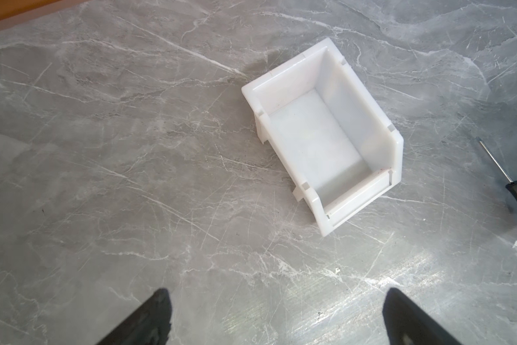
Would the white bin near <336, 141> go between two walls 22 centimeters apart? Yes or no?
Yes

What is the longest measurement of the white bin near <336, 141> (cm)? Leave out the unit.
18.5

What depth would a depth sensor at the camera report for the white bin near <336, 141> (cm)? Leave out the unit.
31.7

